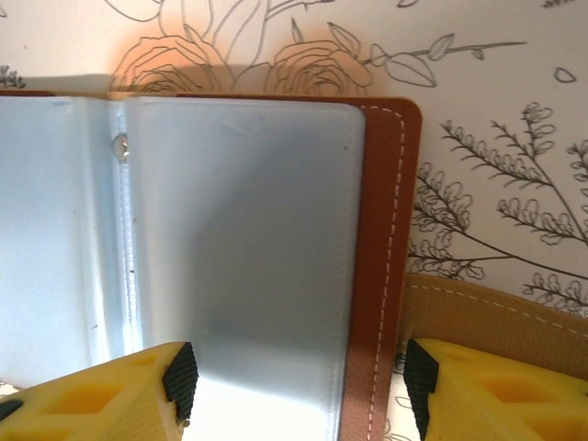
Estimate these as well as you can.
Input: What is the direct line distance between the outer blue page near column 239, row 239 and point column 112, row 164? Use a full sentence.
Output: A straight line from the outer blue page near column 239, row 239 to point column 112, row 164 would be 0.043 m long.
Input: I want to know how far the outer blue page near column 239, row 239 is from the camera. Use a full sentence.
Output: The outer blue page near column 239, row 239 appears at a camera distance of 0.086 m.
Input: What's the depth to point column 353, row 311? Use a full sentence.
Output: The distance from the camera to point column 353, row 311 is 0.085 m.
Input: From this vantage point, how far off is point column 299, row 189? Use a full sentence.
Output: The z-distance from the camera to point column 299, row 189 is 0.079 m.
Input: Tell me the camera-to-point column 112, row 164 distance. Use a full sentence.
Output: From the lens, point column 112, row 164 is about 0.097 m away.
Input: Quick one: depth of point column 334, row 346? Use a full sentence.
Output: From the viewpoint of this photo, point column 334, row 346 is 0.087 m away.
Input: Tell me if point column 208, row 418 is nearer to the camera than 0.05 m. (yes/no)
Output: no
